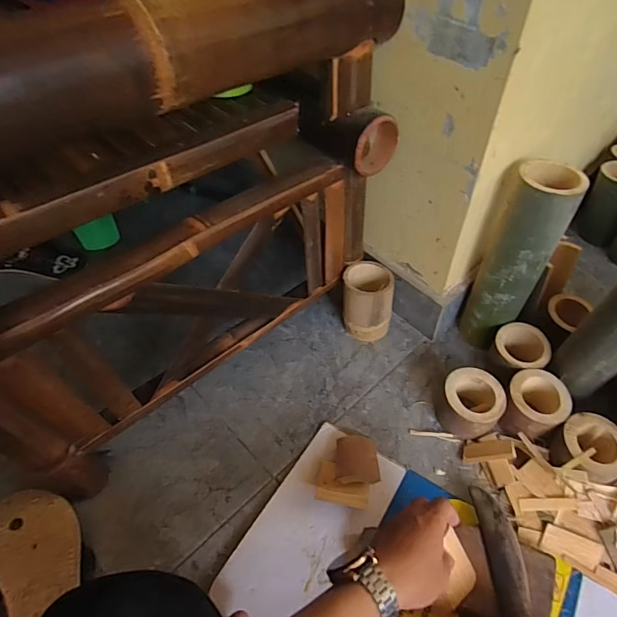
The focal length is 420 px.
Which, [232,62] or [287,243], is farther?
[287,243]

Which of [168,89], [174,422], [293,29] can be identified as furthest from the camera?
[174,422]

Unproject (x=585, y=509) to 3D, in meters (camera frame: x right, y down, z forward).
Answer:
(0.383, 0.277, 0.533)

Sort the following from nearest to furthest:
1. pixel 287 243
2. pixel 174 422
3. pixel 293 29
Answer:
pixel 293 29, pixel 174 422, pixel 287 243

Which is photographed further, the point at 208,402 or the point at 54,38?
the point at 208,402

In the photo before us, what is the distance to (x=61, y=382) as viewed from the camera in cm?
49.0

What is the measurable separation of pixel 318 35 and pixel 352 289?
36.1cm

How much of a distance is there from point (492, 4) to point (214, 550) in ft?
2.32

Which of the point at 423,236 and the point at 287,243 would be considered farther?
the point at 287,243

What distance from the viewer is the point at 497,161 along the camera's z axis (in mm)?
537

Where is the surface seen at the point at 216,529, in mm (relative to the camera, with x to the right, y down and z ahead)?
(-119, 297, 577)

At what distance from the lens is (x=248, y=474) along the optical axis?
622 millimetres

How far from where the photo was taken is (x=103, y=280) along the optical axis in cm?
45.0

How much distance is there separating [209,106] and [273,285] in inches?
15.72

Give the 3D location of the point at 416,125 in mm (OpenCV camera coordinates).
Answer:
(148, -245, 553)

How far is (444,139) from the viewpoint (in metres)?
0.53

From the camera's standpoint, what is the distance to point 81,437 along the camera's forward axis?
1.805 ft

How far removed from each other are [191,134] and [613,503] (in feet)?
2.44

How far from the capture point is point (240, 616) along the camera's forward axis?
466 mm

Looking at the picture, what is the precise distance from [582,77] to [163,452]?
835 millimetres

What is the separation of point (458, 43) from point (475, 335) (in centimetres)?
47.1

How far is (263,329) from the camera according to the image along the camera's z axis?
0.66 m

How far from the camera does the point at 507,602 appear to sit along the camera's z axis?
467 millimetres
